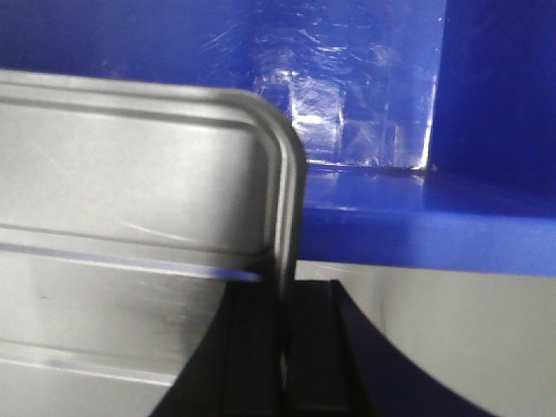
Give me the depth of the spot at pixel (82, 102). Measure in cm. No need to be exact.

11 cm.

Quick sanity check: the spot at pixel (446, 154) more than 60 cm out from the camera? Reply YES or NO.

NO.

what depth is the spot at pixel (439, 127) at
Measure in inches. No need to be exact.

11 in.

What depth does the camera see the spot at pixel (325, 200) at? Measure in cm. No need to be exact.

14 cm.

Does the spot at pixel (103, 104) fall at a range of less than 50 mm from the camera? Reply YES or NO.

NO.

